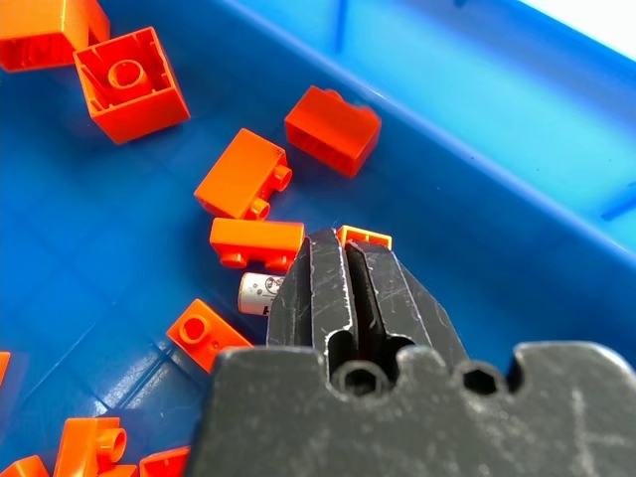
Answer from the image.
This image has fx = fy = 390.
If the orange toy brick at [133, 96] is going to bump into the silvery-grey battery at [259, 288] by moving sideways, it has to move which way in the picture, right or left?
right
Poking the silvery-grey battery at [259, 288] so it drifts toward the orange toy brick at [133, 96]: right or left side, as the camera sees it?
right
